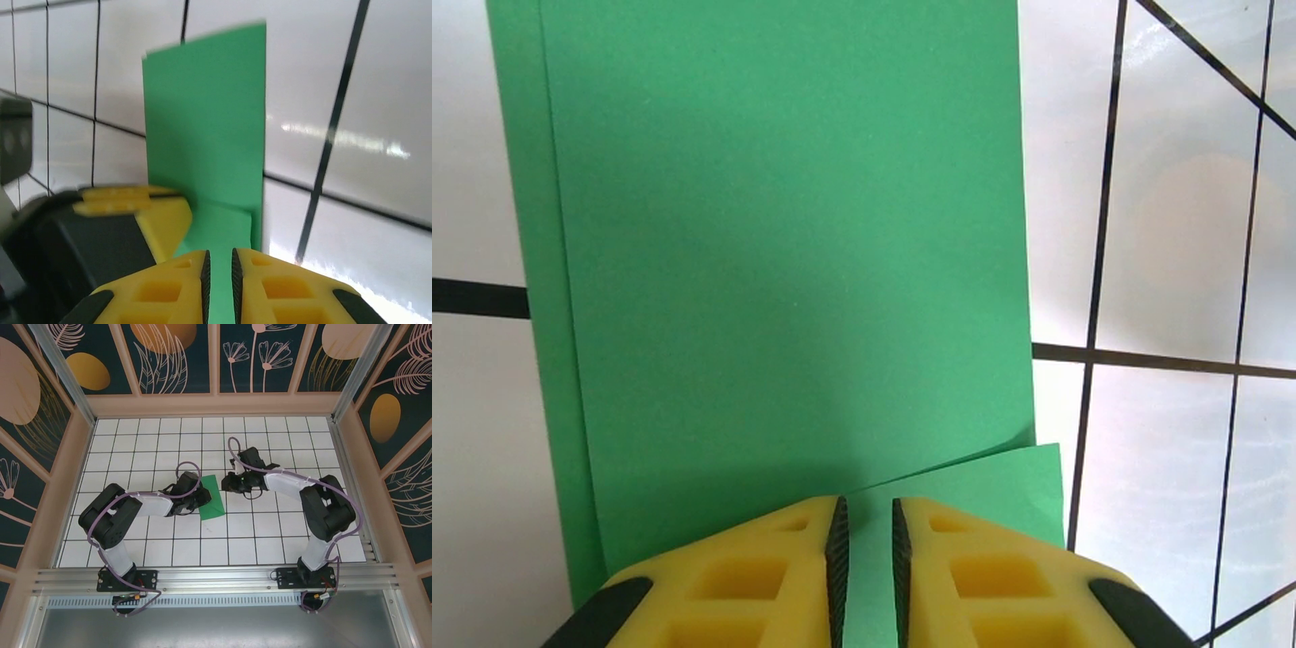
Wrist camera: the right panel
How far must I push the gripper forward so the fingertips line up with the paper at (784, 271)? 0.014 metres.
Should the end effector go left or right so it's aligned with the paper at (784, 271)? Left.
